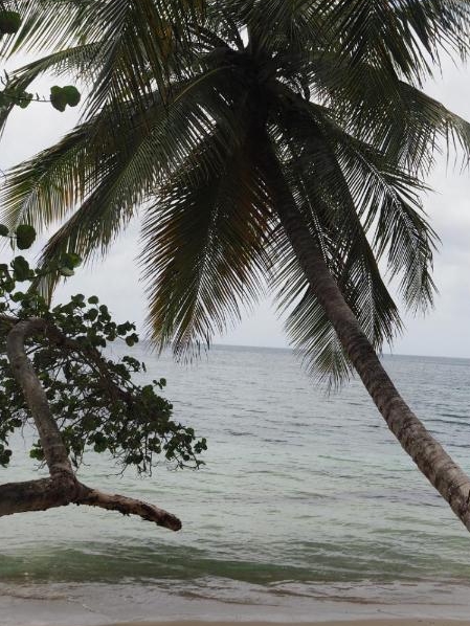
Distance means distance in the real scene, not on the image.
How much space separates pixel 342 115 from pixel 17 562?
7403 millimetres

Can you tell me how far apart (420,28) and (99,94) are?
180 centimetres

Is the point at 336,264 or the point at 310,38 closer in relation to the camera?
the point at 310,38

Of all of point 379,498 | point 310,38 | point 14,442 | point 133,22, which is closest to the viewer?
point 133,22

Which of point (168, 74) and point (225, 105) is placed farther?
point (225, 105)

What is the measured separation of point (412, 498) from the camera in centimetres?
1723

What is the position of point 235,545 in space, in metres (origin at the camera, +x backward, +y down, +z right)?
(-12.62, 3.66, 0.00)

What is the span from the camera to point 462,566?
11593mm

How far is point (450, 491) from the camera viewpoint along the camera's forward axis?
5473mm

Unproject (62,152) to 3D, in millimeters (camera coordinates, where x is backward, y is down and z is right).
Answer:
(-8829, -1759, -1887)

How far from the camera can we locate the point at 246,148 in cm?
876

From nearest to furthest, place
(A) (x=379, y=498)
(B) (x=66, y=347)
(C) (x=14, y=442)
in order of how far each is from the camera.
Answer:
(B) (x=66, y=347) < (A) (x=379, y=498) < (C) (x=14, y=442)

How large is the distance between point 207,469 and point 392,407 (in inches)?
547

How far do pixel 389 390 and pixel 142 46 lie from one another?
11.8ft

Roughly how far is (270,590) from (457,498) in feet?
17.5

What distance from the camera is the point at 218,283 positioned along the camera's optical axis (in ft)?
32.1

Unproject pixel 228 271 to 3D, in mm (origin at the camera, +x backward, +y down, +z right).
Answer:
(-9726, -503, -74)

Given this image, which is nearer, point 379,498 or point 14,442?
point 379,498

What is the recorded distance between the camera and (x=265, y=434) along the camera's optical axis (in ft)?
92.8

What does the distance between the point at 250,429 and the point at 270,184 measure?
2152 centimetres

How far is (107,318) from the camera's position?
5834 mm

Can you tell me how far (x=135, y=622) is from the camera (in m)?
8.49

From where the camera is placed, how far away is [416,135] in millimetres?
8008
